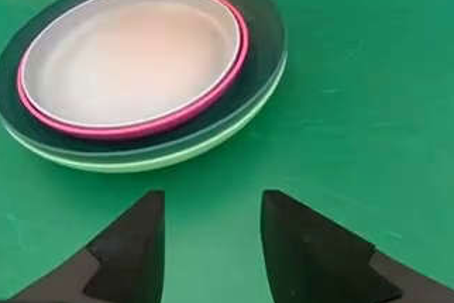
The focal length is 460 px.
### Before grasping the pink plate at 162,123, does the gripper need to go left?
Yep.

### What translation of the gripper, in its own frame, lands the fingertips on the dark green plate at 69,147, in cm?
Left by 8.0 centimetres / down by 6.5 centimetres / forward by 19.8 centimetres.

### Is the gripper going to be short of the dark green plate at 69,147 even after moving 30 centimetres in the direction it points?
Nope.

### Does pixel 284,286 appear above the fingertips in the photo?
Nope.

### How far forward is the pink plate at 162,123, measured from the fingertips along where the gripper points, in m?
0.199 metres.

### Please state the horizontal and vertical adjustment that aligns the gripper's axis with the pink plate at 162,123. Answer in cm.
Left by 1.5 centimetres / down by 4.7 centimetres.

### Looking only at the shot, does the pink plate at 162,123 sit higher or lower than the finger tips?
Higher.

